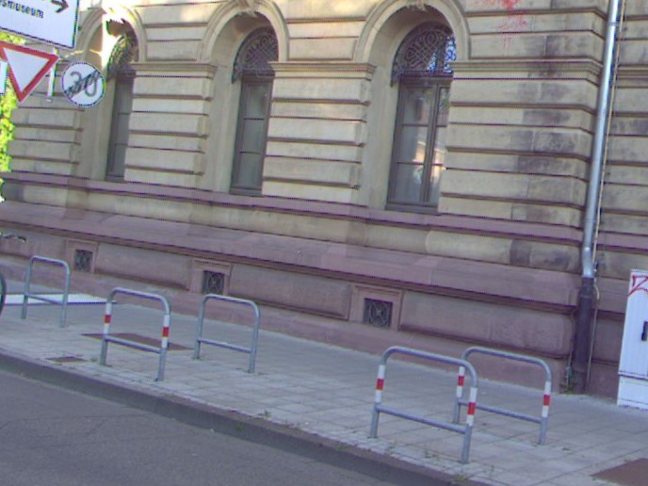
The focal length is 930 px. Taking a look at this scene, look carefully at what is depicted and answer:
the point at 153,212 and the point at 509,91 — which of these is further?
the point at 153,212

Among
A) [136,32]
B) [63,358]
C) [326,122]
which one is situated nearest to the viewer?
[63,358]

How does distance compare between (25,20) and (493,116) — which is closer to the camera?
(493,116)

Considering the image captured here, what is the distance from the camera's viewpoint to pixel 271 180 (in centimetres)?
1352

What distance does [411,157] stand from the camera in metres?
13.1

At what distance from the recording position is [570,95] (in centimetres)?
1020

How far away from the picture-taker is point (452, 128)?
1133 centimetres

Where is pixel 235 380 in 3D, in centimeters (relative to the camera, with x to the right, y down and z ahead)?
(-80, 127, 937)

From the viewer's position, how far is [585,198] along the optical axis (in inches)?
402

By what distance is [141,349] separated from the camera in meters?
10.6

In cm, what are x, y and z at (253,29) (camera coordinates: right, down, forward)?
(-97, -305, 1453)

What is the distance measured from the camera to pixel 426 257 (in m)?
11.9

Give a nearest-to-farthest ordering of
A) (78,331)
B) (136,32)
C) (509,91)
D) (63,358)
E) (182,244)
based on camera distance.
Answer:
(63,358), (509,91), (78,331), (182,244), (136,32)

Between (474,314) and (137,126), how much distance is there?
279 inches

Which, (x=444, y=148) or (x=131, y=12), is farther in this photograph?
(x=131, y=12)

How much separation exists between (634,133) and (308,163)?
4675mm

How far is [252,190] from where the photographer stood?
14.6 meters

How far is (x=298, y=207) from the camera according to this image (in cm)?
1293

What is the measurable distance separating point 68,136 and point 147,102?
2.08m

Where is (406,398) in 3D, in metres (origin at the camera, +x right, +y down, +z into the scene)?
(0.78, 1.43, 8.83)

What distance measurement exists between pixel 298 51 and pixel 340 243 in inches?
107

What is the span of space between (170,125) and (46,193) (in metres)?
3.26

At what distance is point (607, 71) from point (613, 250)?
1.96 m
